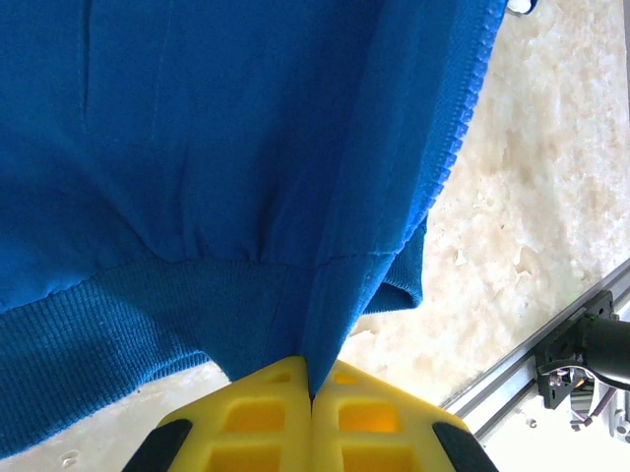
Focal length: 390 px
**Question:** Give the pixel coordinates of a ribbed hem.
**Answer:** (148, 315)

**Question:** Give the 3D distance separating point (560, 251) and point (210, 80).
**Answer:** around 409 mm

